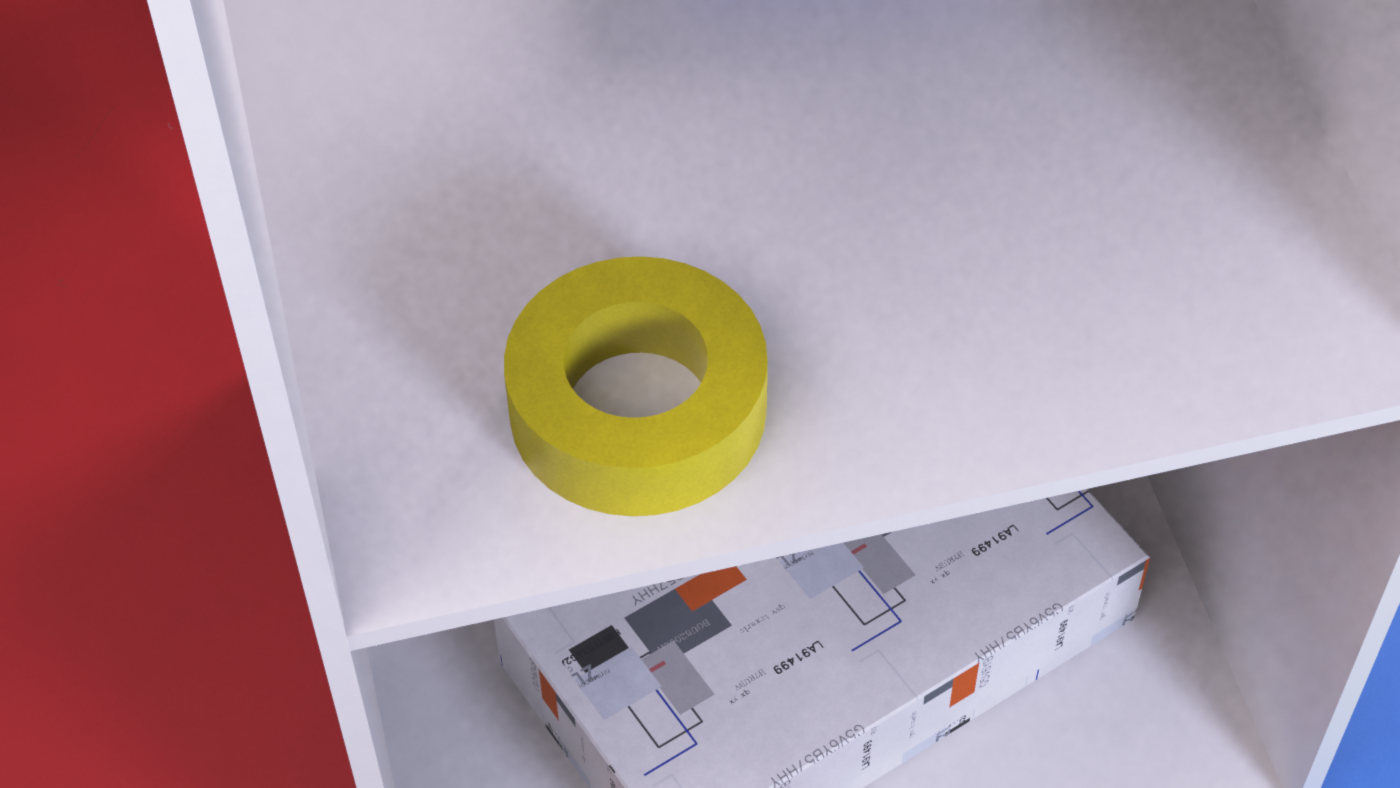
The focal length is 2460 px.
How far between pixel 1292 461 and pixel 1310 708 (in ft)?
0.25

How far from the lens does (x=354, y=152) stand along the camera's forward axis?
1.985 ft

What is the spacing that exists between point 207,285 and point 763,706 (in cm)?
27.6

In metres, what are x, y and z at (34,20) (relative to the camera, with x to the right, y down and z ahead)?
(-0.255, -0.143, 0.939)

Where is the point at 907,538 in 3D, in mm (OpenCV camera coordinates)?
(63, 44, 743)

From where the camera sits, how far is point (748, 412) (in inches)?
21.03

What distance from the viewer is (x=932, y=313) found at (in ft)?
1.88

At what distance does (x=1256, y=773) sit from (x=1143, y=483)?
0.353ft

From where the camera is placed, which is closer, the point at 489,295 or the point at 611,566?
the point at 611,566

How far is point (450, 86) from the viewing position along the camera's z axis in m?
0.62

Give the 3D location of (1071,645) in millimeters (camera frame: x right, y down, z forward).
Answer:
(114, 77, 753)

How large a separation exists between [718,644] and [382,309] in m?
0.19

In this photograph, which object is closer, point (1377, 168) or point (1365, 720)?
point (1377, 168)

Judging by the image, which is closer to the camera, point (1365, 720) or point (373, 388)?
point (373, 388)

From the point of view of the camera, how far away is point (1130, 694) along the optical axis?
75.4cm

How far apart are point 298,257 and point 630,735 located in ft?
0.63

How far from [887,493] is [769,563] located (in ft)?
0.65

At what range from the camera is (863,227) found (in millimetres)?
589

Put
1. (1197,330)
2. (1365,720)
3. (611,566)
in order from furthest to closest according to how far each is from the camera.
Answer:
(1365,720) > (1197,330) > (611,566)

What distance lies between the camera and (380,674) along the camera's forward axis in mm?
760

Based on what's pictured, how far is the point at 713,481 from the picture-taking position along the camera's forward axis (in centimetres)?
54.0

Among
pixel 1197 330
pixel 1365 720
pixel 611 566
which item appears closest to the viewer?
pixel 611 566

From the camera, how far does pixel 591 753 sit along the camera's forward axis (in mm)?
712
